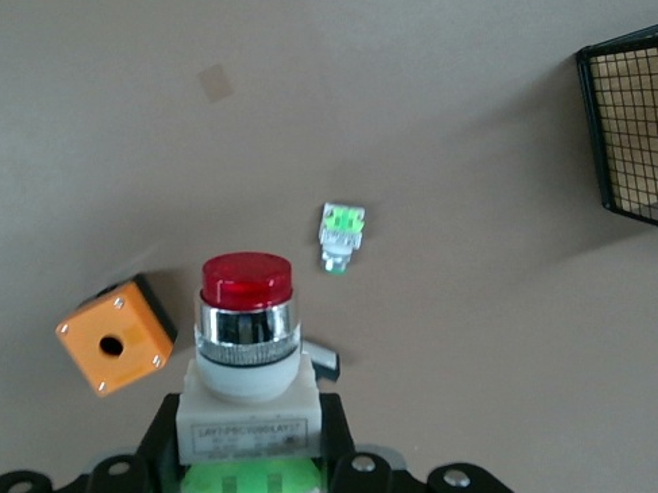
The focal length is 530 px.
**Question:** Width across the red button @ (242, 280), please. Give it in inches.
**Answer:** About 0.9 in.

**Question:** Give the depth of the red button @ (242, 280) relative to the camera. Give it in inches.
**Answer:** About 5.1 in.

